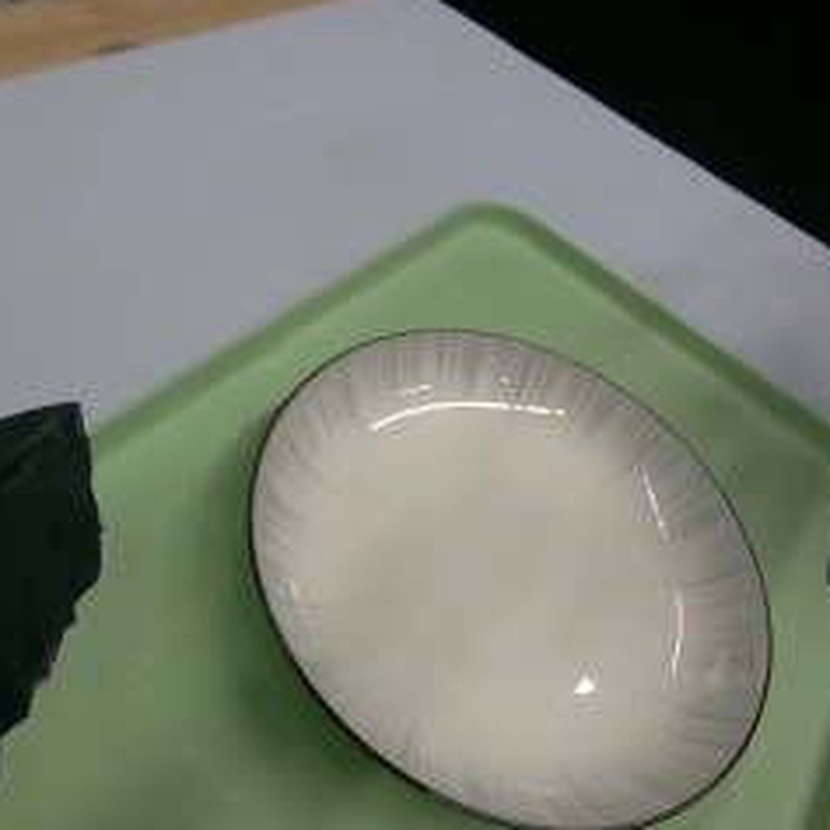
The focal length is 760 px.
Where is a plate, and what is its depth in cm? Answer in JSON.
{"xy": [506, 576], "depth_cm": 27.4}
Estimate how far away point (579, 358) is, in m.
0.368
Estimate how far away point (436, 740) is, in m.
0.225
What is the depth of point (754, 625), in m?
0.263
